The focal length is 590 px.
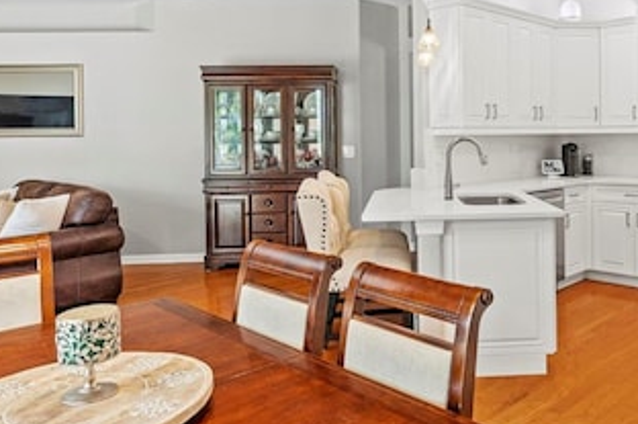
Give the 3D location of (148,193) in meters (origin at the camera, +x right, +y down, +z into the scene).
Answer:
(-1.70, -0.23, 6.68)

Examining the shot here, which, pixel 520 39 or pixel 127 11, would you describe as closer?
pixel 520 39

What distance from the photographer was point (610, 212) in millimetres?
4534

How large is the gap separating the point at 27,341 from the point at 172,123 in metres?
4.99

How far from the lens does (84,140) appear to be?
672cm

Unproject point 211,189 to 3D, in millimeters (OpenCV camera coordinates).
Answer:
(-980, -248, 6082)

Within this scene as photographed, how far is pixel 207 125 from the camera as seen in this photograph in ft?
19.9

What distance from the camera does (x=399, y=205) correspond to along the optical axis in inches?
136

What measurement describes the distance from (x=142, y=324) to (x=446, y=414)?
103 centimetres

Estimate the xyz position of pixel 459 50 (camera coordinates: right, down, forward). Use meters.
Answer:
(0.98, -1.13, 3.96)

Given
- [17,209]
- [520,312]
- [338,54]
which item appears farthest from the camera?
[338,54]

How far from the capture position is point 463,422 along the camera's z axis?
1.09 metres

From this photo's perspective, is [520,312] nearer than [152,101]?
Yes

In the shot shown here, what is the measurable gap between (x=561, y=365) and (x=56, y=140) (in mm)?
5574

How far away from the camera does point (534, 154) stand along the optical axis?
5.05m

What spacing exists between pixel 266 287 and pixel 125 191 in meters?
5.19

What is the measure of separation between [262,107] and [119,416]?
5004 millimetres

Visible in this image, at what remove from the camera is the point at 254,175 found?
6042 millimetres

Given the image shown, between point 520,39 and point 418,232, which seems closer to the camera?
point 418,232

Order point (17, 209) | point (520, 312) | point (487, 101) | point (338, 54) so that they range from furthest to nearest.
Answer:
1. point (338, 54)
2. point (17, 209)
3. point (487, 101)
4. point (520, 312)

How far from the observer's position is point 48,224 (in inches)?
193

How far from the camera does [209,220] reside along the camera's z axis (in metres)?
6.12

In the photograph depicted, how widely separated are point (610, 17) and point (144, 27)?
474cm
